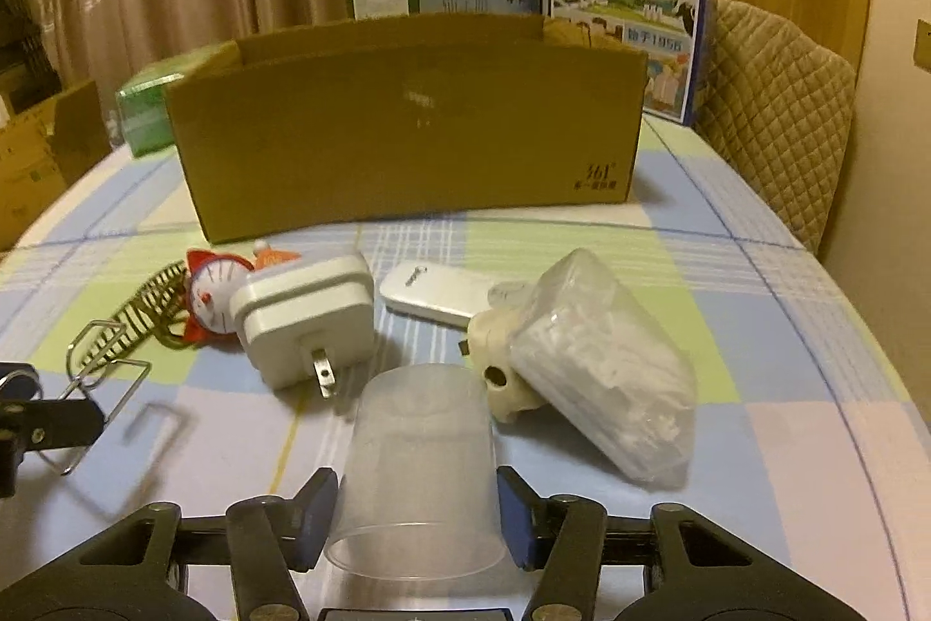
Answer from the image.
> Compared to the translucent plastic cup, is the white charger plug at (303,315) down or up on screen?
up
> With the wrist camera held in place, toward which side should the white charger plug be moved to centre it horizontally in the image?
right
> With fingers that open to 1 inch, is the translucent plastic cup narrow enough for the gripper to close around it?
no
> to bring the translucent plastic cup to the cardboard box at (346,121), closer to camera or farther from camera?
farther
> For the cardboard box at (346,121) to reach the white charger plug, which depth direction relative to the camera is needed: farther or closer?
closer
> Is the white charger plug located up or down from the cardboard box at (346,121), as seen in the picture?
down
